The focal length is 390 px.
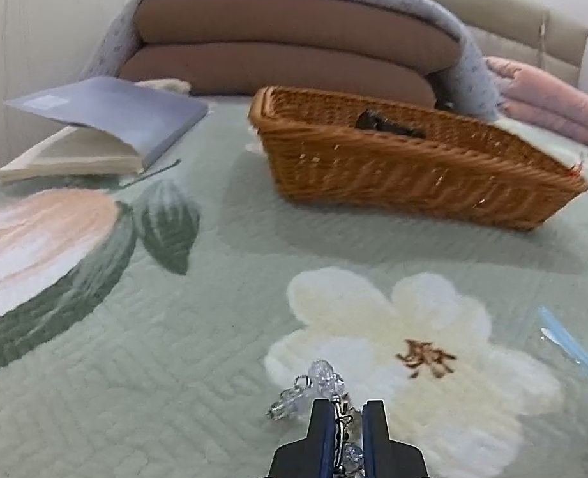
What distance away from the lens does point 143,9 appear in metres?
0.609

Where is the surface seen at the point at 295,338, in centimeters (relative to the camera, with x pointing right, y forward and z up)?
(0.0, 17.3, -4.4)

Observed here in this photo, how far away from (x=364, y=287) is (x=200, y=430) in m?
0.119

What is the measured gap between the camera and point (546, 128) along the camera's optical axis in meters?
1.197

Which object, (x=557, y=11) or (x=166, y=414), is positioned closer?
(x=166, y=414)

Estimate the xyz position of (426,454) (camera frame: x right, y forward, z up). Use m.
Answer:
(0.048, 0.123, -0.078)

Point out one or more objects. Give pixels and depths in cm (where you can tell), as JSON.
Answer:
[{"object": "floral bedspread", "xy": [105, 447], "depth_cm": 11.6}, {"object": "beaded bracelet", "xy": [325, 383]}]

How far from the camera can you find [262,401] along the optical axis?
14.0cm

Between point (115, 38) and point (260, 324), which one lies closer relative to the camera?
point (260, 324)

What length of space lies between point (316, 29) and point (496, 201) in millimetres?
535

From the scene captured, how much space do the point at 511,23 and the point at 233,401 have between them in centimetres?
208.9

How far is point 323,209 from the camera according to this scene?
0.957 feet

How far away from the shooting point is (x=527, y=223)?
11.94 inches

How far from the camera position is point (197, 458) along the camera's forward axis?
117 millimetres

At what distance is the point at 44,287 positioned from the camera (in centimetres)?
18.9

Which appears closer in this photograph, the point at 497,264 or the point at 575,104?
the point at 497,264

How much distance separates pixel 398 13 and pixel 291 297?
702 millimetres

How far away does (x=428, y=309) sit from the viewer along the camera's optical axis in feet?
0.654
